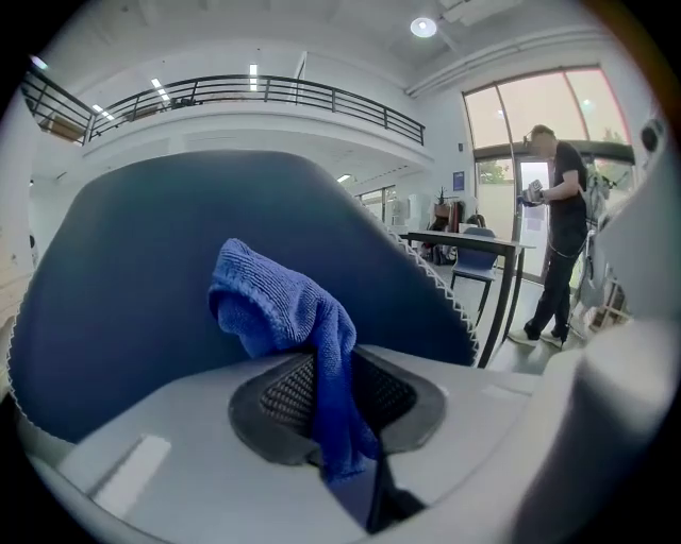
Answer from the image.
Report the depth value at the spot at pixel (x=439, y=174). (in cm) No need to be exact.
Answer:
about 334 cm
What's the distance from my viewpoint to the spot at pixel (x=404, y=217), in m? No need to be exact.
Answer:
about 4.21 m
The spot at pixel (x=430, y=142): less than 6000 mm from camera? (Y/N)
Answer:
Y
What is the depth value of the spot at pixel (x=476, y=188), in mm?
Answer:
about 2769 mm
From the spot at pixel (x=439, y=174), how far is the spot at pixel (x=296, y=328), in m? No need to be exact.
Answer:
about 4.90 m
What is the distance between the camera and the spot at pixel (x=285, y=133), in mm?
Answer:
about 2103 mm
